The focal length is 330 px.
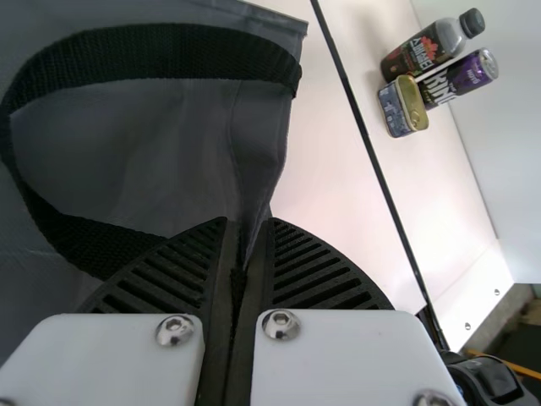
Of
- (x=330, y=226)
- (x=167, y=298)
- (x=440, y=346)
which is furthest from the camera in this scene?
(x=440, y=346)

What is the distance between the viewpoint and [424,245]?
0.586m

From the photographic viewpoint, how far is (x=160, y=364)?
0.201ft

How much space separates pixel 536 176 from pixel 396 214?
0.333 m

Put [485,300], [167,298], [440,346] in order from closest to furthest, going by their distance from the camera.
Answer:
[167,298] → [440,346] → [485,300]

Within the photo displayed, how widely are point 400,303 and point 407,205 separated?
16.9 cm

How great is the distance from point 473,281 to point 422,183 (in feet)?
0.751

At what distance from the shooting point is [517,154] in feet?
2.165

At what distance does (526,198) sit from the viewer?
672mm

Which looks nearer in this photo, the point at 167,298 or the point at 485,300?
the point at 167,298

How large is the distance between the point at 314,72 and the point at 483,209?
0.498 m

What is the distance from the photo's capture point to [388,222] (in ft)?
1.791

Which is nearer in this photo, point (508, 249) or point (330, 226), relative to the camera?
point (330, 226)

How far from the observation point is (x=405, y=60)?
56.0 cm

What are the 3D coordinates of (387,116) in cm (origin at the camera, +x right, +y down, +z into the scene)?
(20.6, -14.3, 57.9)

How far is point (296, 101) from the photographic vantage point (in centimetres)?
49.0

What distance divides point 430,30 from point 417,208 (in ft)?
0.963

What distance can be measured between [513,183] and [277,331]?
31.35 inches

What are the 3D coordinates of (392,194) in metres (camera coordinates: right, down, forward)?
(0.210, -0.006, 0.566)

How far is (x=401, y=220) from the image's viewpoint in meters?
0.567

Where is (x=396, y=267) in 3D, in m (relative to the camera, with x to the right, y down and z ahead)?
(0.205, 0.114, 0.536)

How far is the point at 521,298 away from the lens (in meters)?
2.003

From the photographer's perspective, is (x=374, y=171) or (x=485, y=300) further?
(x=485, y=300)
